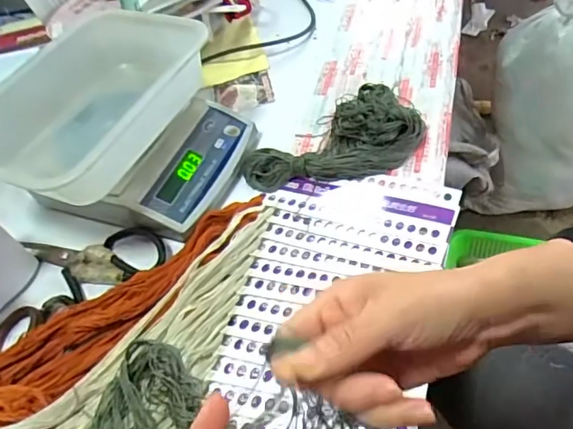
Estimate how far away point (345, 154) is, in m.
0.613
